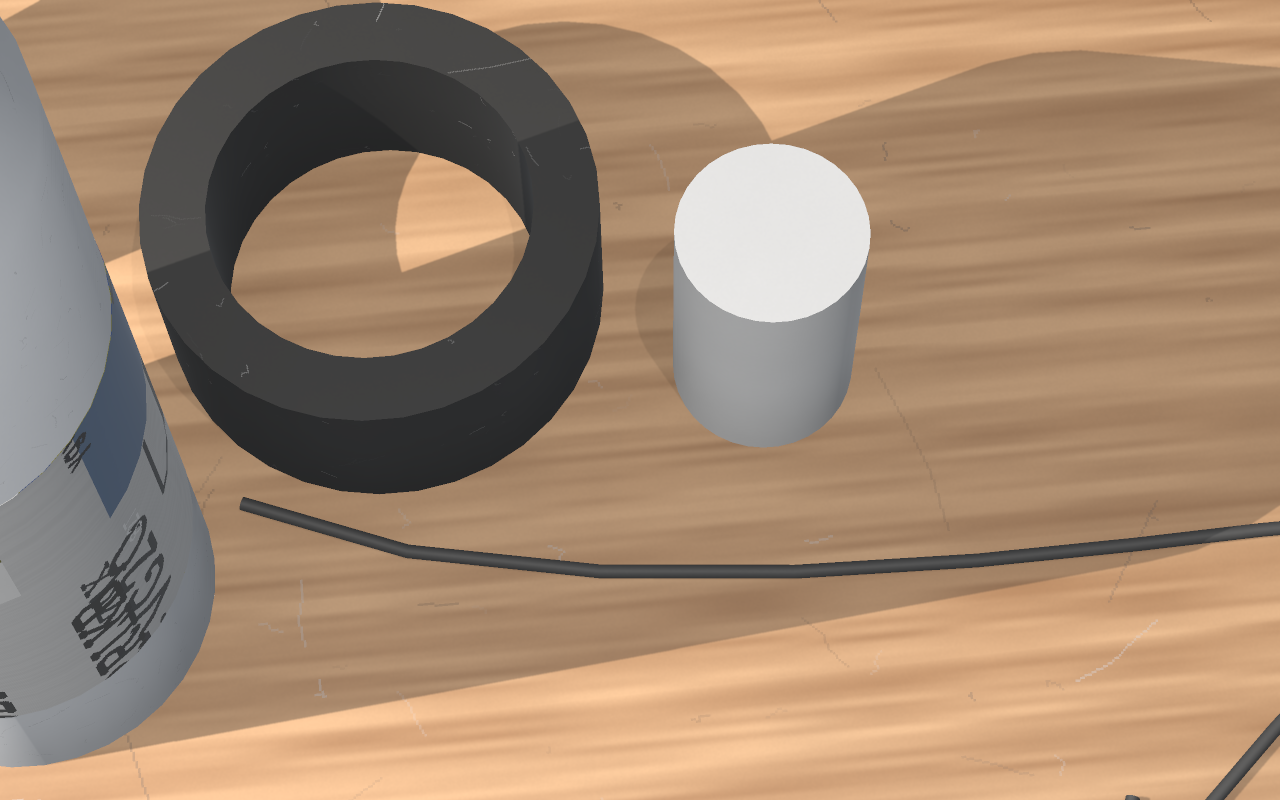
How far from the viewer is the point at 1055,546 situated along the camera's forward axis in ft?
2.498

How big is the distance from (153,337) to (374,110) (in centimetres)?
7.7

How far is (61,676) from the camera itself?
695 mm

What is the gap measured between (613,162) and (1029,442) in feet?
0.410

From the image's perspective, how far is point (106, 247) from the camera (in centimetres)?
79.5

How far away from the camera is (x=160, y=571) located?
2.295 feet

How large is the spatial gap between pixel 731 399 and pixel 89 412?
18.6 cm

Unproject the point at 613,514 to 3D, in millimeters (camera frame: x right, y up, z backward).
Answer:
(-6, -27, -768)

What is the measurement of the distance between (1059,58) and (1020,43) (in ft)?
0.035

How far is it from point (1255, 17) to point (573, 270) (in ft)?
0.654

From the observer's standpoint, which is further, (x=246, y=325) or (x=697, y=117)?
(x=697, y=117)

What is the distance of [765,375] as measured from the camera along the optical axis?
0.732 metres

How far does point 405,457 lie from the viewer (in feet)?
2.458

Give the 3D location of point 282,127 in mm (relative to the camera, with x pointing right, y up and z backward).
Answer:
(-86, 65, -774)

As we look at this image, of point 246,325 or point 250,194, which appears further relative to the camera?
point 250,194

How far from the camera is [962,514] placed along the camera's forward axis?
0.767 metres

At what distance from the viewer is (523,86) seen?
75.7 cm

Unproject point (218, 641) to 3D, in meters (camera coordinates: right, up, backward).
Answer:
(-0.099, -0.057, -0.757)

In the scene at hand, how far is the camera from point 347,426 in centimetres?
73.0

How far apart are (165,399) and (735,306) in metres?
0.156
